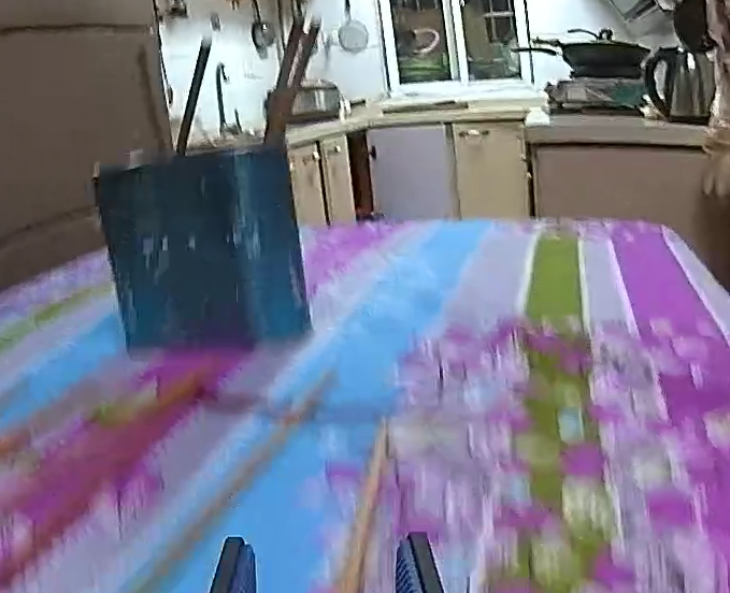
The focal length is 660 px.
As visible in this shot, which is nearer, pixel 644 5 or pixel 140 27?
pixel 140 27

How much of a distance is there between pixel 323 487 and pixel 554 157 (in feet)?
4.634

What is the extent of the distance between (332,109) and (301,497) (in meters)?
3.087

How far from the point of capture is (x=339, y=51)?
11.195 feet

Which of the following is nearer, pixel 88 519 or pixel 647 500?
pixel 647 500

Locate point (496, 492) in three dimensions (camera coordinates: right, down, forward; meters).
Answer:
(0.053, 0.077, 0.254)

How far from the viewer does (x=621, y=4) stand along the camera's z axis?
2.341 meters

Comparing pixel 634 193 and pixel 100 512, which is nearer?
pixel 100 512

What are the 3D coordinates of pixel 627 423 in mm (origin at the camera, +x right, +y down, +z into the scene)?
(126, 58, 295)

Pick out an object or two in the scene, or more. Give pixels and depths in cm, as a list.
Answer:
- holder (206,251): 43.0 cm
- fridge (2,4): 89.3 cm

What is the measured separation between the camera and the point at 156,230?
1.423 feet

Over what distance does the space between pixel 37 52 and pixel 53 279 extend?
0.482 meters

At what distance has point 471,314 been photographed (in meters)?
0.463

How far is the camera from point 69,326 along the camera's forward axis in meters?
0.558

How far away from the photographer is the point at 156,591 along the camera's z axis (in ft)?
0.697

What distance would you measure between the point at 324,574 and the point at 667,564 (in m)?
0.121

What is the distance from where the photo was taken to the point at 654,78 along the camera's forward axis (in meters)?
1.549

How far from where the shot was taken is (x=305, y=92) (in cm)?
315.2
